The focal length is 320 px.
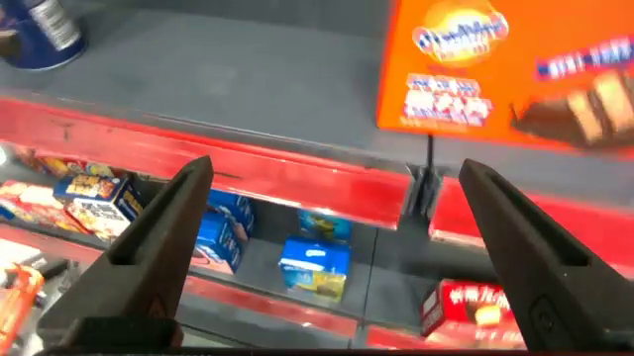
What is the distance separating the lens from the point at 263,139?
0.755 feet

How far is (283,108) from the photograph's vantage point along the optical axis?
24.6 cm

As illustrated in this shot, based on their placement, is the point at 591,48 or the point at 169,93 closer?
the point at 591,48

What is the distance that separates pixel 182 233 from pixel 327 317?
1.727 ft

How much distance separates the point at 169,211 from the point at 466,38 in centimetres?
16.2

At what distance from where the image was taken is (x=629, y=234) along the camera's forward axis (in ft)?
0.62

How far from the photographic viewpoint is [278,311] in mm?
589

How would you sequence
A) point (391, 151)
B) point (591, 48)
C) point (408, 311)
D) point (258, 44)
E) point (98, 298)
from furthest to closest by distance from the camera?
point (408, 311)
point (258, 44)
point (391, 151)
point (591, 48)
point (98, 298)

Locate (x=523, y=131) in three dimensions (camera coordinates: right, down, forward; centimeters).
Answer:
(13.3, -2.9, 20.4)

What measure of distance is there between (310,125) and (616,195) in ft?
0.64

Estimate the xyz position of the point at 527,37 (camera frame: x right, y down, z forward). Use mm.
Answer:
(106, -69, 159)

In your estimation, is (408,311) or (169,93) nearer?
(169,93)

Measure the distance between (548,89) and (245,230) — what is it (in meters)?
0.52

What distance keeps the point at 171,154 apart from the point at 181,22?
159 mm

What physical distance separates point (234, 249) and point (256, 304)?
111 millimetres

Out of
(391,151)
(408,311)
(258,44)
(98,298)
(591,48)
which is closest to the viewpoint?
(98,298)

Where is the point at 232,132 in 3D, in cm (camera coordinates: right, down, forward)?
(-5.8, -3.2, 23.3)

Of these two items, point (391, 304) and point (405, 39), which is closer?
point (405, 39)

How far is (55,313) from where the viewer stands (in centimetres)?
6.4

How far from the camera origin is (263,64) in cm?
27.7

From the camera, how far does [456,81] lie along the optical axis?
0.612ft

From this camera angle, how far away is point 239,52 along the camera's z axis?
0.948 ft

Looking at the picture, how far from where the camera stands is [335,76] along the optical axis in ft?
0.87
